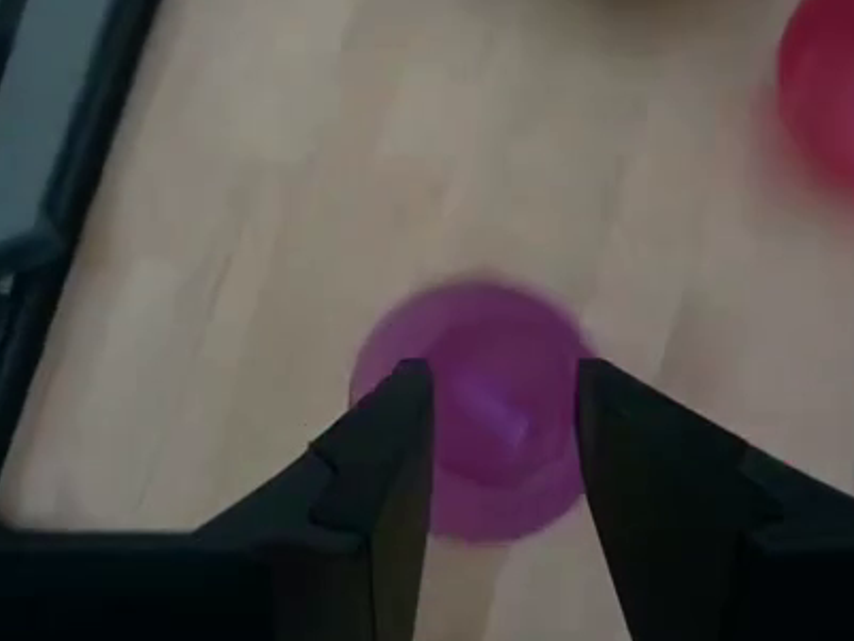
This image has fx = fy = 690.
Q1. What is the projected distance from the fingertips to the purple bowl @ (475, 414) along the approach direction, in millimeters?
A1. ~217 millimeters.

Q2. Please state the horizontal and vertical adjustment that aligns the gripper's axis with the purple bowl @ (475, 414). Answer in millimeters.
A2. Right by 4 millimeters / down by 138 millimeters.

